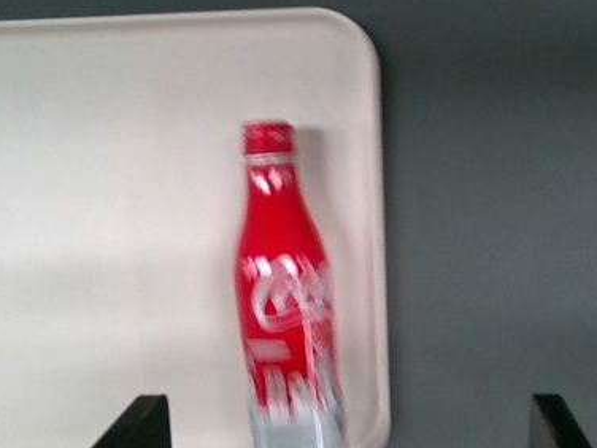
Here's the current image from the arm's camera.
distance from camera to the tray located at (59, 210)? Answer: approx. 39.5 cm
Give the depth of the point at (531, 262) relative to the camera. Answer: approx. 35.0 cm
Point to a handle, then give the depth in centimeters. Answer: no handle visible
What's the z-distance of the point at (154, 439) from the camera? Answer: approx. 13.9 cm
